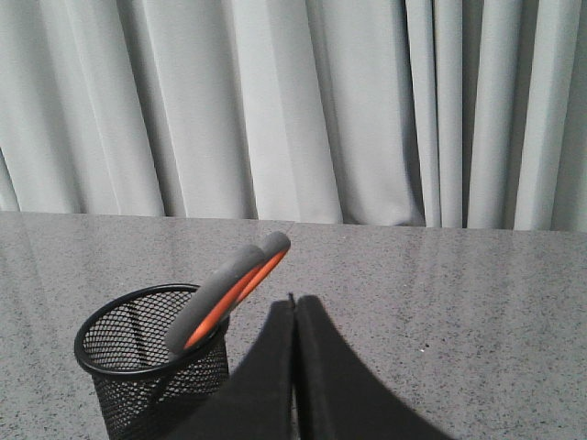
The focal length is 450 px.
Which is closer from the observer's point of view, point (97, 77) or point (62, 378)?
point (62, 378)

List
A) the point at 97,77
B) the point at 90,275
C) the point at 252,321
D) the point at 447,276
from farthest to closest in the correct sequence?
the point at 97,77 > the point at 90,275 > the point at 447,276 > the point at 252,321

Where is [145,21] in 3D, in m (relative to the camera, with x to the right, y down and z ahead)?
(-0.209, -0.260, 0.624)

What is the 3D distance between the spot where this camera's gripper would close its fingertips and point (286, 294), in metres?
0.359

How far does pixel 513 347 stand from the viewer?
373 mm

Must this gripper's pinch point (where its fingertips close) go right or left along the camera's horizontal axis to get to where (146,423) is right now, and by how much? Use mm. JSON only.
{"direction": "left", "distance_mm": 83}

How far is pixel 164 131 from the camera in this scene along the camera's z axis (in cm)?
68.2

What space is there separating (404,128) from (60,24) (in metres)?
0.529

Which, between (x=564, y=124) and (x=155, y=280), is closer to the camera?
(x=155, y=280)

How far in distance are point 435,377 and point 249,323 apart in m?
0.172

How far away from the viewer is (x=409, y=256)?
0.533 m

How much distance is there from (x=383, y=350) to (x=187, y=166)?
1.380 feet

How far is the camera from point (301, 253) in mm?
560

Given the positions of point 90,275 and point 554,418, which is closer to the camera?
point 554,418

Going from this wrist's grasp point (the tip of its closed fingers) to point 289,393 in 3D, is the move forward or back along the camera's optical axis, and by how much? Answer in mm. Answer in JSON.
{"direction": "back", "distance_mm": 45}

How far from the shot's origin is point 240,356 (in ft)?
1.259

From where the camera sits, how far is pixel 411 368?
1.172ft

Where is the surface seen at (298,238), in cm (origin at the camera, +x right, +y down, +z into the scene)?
(0.2, 3.8, 59.7)

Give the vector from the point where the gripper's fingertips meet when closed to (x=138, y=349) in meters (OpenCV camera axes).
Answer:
(-0.110, 0.064, 0.194)

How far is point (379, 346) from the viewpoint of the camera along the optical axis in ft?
1.263

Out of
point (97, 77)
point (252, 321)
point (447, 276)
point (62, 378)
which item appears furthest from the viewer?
point (97, 77)

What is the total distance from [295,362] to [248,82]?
567mm

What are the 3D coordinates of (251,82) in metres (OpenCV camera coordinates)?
(-0.061, -0.174, 0.609)

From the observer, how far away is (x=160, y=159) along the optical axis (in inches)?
27.75

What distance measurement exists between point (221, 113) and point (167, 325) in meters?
0.399

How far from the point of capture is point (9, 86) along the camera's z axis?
69.1 centimetres

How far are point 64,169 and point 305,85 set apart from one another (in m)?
0.429
